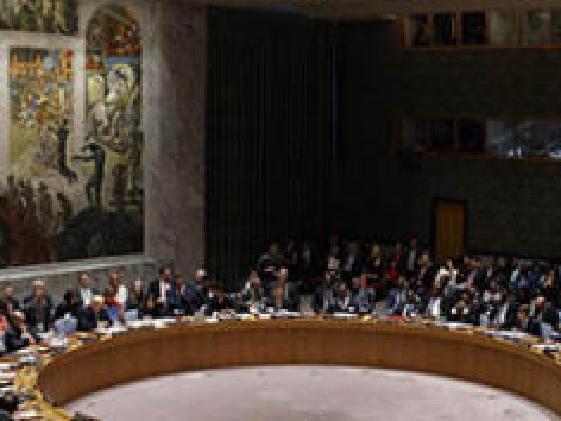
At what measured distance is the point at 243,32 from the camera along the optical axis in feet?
72.6

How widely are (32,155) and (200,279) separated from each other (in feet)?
12.3

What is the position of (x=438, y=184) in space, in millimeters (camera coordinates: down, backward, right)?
(-563, -23056, 3359)

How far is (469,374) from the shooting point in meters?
15.3

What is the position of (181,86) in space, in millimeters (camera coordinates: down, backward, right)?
(-2345, -21311, -1840)

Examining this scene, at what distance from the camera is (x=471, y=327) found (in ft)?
51.4

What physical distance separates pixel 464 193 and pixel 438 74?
257cm

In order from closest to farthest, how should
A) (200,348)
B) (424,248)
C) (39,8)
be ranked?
1. (200,348)
2. (39,8)
3. (424,248)

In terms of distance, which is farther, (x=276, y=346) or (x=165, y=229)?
(x=165, y=229)

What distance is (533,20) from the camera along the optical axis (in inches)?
839

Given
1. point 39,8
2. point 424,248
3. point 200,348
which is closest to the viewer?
point 200,348

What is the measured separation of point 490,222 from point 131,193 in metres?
7.20

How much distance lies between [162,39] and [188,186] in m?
2.85

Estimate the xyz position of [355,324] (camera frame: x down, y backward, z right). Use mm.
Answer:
(1708, -16294, 1119)

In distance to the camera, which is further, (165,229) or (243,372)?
(165,229)

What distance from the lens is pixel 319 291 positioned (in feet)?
61.5

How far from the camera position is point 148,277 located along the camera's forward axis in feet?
69.3

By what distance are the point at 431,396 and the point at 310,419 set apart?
1954 mm

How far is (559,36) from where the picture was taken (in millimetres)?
20943

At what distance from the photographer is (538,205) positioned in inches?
846

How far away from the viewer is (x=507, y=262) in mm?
20838

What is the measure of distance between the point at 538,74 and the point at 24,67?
9.57 m

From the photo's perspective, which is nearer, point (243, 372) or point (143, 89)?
point (243, 372)
